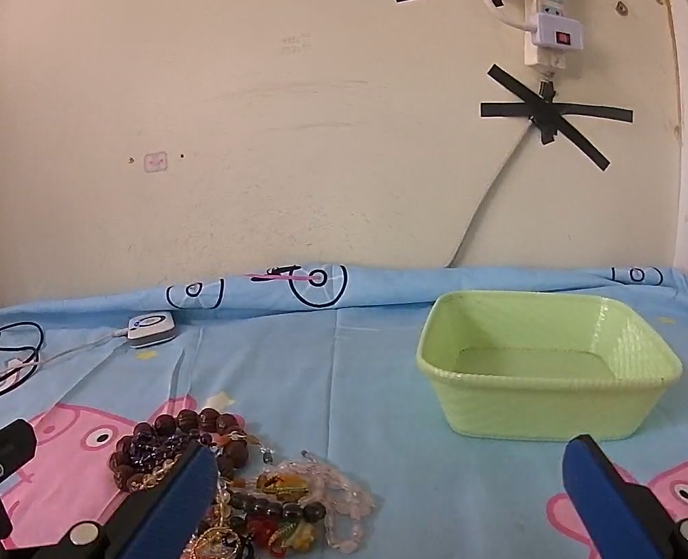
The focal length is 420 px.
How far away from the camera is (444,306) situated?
350 millimetres

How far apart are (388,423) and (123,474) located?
181 millimetres

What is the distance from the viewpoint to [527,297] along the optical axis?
348 millimetres

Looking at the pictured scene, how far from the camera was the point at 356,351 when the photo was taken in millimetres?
386

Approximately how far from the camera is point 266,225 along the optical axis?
523 mm

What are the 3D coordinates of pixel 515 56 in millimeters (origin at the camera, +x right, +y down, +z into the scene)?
(211, -297, 456)

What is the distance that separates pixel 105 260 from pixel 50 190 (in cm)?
15.2

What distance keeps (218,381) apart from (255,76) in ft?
1.200

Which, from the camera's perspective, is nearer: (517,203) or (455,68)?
(455,68)

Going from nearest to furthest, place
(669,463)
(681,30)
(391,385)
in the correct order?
1. (669,463)
2. (391,385)
3. (681,30)

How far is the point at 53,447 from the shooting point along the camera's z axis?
0.827 ft

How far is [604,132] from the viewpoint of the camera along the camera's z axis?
18.61 inches

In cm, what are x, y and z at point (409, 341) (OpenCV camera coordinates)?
(6.3, 6.0, 40.0)

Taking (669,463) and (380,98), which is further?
(380,98)

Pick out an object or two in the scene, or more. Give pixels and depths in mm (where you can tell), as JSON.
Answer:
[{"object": "jewelry", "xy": [246, 489], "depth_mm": 204}, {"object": "taped power strip", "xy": [546, 13], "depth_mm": 377}, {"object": "basket", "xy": [546, 368]}]

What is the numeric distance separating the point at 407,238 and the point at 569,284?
0.217 m

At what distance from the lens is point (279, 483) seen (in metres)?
0.203

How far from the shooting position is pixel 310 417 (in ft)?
0.939
